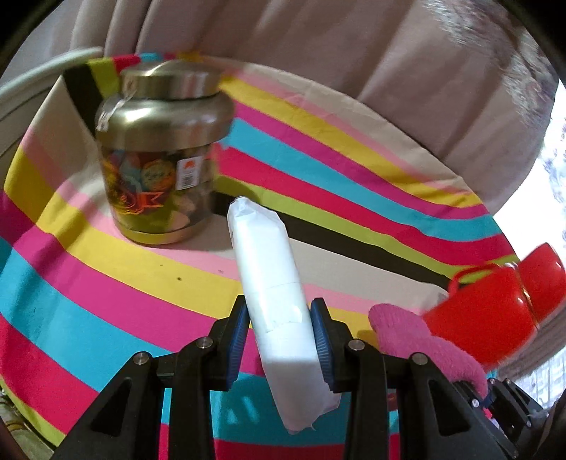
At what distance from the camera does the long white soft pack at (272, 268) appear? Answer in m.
approx. 0.116 m
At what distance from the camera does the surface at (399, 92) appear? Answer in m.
approx. 0.327 m
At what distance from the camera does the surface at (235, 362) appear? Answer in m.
approx. 0.078 m
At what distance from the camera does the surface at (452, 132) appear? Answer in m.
approx. 0.359 m
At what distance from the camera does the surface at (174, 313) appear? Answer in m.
approx. 0.209 m
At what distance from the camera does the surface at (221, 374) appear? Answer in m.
approx. 0.065 m
